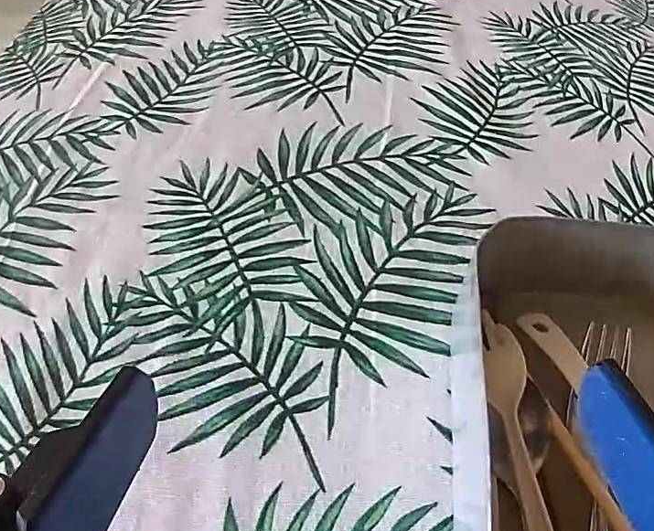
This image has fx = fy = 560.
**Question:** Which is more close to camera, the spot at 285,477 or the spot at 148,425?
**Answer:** The spot at 148,425 sits closer.

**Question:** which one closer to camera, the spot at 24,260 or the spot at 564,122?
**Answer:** The spot at 24,260 is the nearer one.

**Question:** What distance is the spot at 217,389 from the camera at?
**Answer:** Around 22.9 centimeters.

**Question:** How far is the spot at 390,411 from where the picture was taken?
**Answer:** Roughly 22.6 centimeters.

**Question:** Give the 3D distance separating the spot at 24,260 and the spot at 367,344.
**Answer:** Around 18.0 centimeters.

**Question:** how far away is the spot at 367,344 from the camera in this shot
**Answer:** The spot at 367,344 sits about 24.4 centimeters away.

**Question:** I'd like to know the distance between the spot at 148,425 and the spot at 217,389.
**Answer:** About 11.8 centimeters apart.

